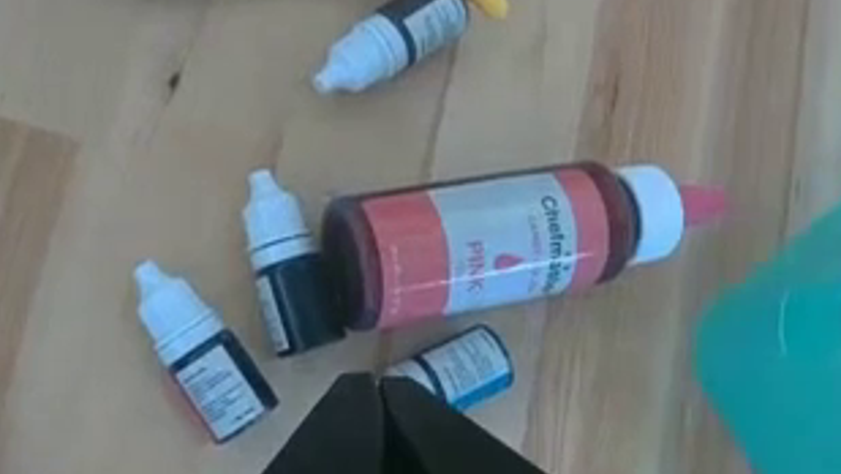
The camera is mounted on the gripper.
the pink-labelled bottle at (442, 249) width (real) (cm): 3.2
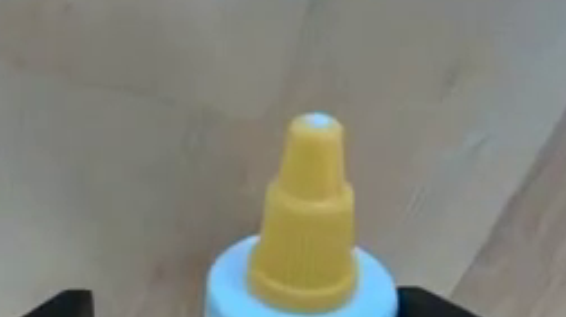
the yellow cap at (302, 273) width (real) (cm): 1.1
